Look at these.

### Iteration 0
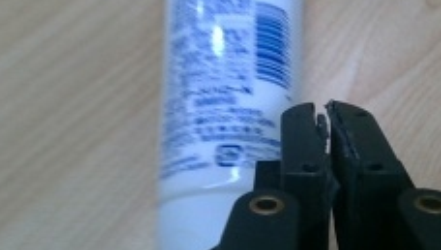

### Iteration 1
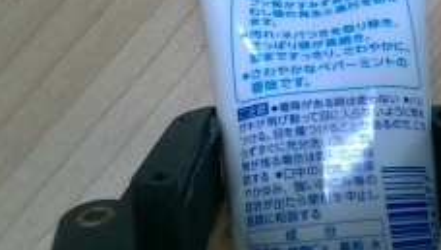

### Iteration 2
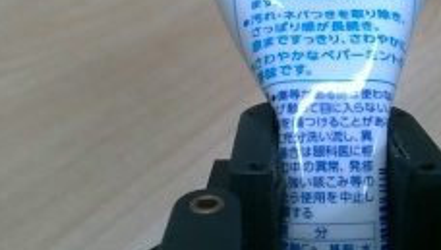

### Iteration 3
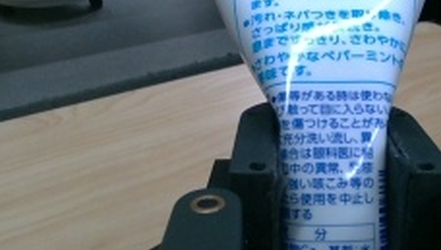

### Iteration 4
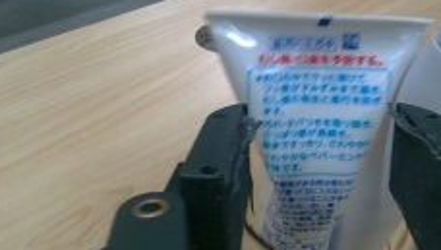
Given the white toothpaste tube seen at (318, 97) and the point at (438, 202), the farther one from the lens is the white toothpaste tube seen at (318, 97).
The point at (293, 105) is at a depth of 10.9 cm.
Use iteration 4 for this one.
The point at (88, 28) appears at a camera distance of 39.1 cm.
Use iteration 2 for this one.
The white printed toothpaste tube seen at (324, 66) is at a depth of 8.8 cm.
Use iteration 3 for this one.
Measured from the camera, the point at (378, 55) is 8.6 cm away.
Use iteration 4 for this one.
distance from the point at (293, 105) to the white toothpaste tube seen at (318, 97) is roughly 0.7 cm
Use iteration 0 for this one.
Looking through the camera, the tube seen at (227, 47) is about 12.3 cm away.
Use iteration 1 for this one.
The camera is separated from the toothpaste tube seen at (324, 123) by 8.3 cm.
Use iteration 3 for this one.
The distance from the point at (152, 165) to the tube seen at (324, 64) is 29.6 cm.
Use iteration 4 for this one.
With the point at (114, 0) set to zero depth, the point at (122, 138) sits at -124.4 cm.
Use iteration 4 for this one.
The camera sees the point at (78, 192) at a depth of 26.6 cm.
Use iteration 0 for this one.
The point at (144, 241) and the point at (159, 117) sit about 4.3 cm from each other.
